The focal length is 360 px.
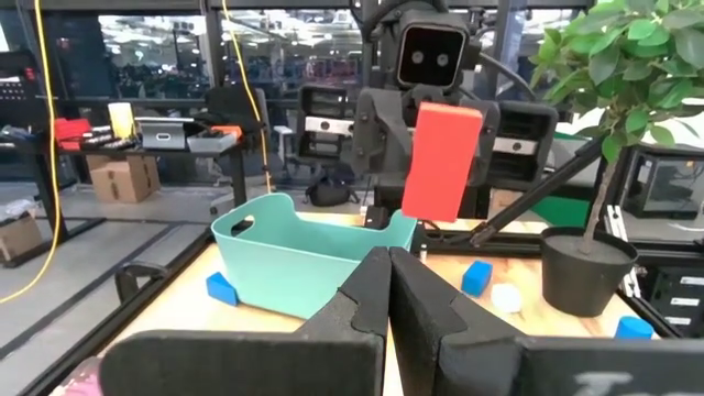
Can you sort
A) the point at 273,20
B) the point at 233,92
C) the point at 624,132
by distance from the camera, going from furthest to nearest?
the point at 273,20 → the point at 233,92 → the point at 624,132

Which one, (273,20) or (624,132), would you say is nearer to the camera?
(624,132)

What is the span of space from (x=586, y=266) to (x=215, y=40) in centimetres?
342.0

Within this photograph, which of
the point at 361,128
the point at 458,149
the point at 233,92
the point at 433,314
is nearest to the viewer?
the point at 433,314

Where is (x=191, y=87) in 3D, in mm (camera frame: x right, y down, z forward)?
(-1543, -1077, 3341)

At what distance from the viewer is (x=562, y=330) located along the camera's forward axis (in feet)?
1.540

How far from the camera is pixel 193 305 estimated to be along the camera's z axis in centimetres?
51.5

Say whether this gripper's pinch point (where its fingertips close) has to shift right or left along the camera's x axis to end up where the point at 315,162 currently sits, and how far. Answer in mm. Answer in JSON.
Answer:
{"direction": "left", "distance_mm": 42}

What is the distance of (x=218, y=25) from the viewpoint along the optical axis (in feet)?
10.175

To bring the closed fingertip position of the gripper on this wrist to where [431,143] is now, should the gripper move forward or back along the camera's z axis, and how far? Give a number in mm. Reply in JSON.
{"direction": "forward", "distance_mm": 77}

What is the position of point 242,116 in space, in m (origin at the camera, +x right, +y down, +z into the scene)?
(-0.731, -0.554, 2.302)

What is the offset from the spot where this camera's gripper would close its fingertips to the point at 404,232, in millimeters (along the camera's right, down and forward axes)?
(72, 33, 485)

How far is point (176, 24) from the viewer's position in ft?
10.408

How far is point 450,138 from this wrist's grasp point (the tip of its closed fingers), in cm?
9.8

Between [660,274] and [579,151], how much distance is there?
0.908ft

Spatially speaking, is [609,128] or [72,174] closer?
[609,128]

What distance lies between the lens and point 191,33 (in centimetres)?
318.9

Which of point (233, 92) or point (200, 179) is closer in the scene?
point (233, 92)

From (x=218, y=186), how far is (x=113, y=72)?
143.7 cm

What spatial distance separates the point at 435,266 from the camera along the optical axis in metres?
0.622

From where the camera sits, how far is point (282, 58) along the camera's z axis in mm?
3274

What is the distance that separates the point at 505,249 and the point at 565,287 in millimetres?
170

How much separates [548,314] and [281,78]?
3.261 metres

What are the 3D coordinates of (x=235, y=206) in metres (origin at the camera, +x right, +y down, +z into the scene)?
(-0.747, 0.030, 2.227)

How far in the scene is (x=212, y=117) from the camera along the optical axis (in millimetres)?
2130

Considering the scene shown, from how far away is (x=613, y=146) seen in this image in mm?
434

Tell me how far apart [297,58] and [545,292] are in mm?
3202
